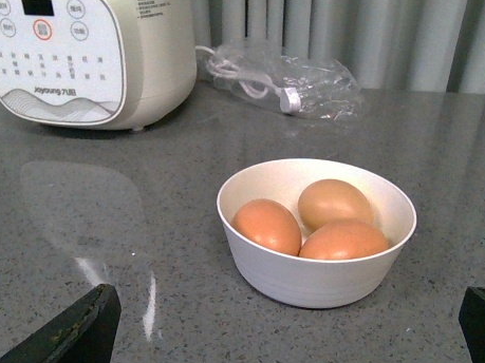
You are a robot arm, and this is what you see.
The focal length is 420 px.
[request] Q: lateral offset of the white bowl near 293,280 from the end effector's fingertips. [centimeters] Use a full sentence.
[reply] I need to move sideways to line up with the white bowl near 293,280, and the move is 1.5cm right.
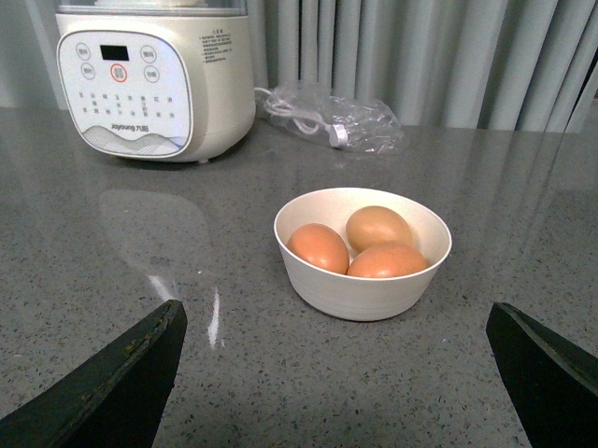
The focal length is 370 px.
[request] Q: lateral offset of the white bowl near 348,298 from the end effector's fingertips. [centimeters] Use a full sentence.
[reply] I need to move sideways to line up with the white bowl near 348,298, and the move is 2.0cm right.
